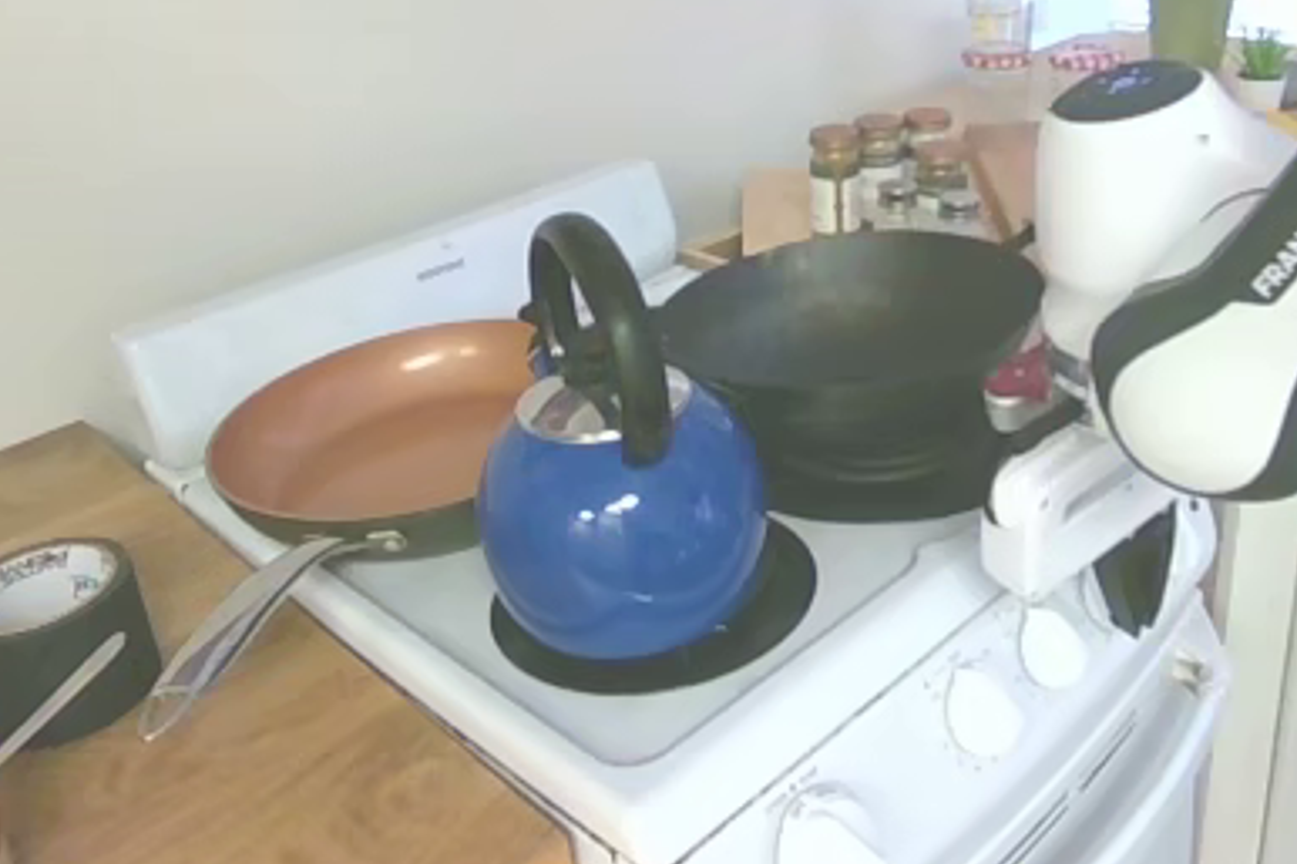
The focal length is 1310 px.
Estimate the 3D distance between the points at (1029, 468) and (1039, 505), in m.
0.019
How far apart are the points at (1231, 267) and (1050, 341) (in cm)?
18.6
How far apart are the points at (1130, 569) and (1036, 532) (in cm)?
11.2
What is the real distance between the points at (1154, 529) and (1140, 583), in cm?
3.5
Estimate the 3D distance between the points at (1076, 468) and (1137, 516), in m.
0.072
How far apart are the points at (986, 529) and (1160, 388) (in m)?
0.191
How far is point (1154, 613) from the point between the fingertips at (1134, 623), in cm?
1.8
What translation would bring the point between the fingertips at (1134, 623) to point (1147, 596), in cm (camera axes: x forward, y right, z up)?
-2.5, 0.0, 2.2
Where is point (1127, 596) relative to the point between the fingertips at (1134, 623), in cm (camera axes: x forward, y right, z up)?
-3.2, -1.4, 2.4
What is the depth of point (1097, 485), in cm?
67.2
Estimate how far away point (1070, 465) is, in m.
0.650
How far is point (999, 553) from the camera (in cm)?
66.9
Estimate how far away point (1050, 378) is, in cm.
67.1
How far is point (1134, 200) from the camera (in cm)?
58.2
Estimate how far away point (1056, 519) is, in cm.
65.7
